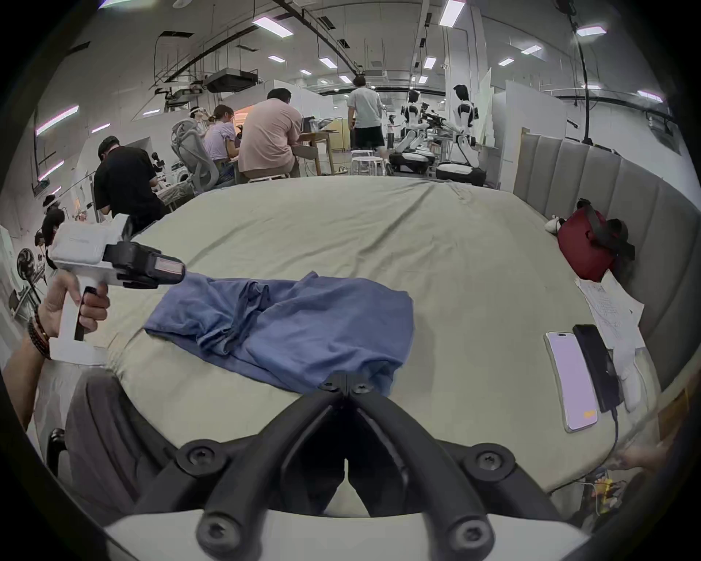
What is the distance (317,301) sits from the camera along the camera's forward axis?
0.222 metres

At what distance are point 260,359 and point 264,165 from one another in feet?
5.010

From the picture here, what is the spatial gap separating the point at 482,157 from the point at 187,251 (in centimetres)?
383.7

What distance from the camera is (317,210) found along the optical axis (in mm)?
590

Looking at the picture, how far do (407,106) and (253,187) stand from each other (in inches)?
126.26

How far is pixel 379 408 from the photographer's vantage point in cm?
7.2

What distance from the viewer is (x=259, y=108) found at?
1081mm

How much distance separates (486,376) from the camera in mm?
193

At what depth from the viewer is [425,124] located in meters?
2.619

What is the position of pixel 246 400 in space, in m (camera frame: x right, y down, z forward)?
(-0.112, 0.128, 0.183)

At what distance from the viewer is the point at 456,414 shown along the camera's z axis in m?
0.165

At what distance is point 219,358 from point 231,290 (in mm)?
92

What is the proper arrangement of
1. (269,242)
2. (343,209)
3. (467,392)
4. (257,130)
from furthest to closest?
(257,130)
(343,209)
(269,242)
(467,392)

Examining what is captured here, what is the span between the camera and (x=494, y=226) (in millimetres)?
489

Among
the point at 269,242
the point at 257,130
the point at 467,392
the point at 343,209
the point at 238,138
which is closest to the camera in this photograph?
the point at 467,392

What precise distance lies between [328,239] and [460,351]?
33.5 centimetres

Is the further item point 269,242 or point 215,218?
point 215,218

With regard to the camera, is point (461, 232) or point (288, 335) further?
point (461, 232)

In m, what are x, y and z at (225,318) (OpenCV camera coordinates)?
(-0.160, 0.048, 0.231)

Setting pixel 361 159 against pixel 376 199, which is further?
pixel 361 159

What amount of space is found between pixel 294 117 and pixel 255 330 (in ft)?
5.523

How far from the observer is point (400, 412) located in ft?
0.225

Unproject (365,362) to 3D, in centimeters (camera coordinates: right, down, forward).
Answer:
(1.3, 7.1, 17.1)
